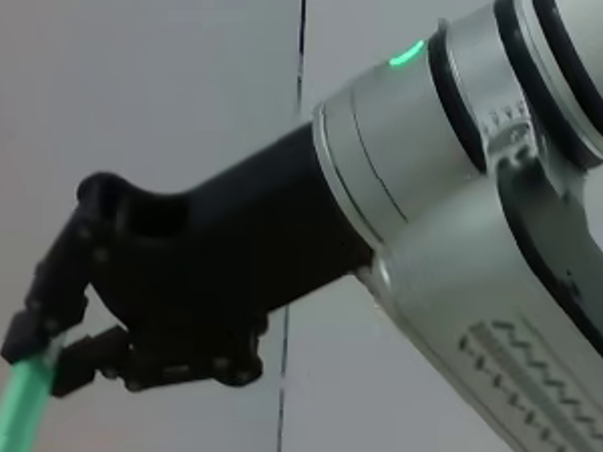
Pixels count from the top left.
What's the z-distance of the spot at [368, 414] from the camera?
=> ~34.8 inches
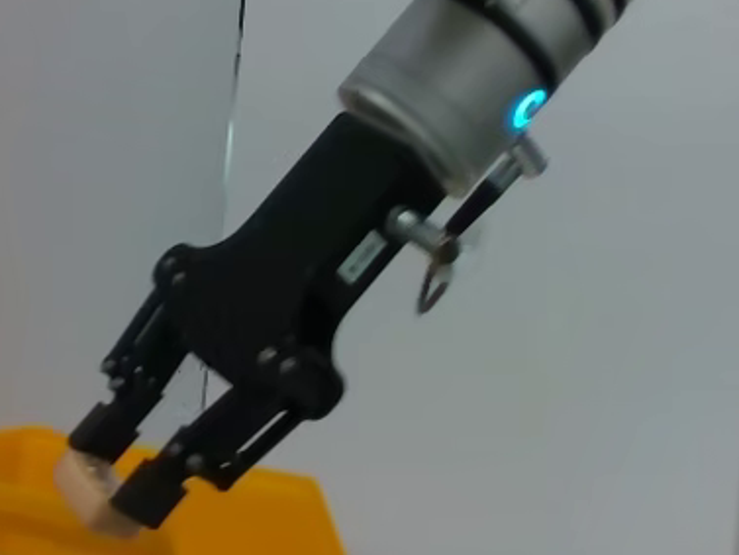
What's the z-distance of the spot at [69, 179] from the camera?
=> ~29.7 inches
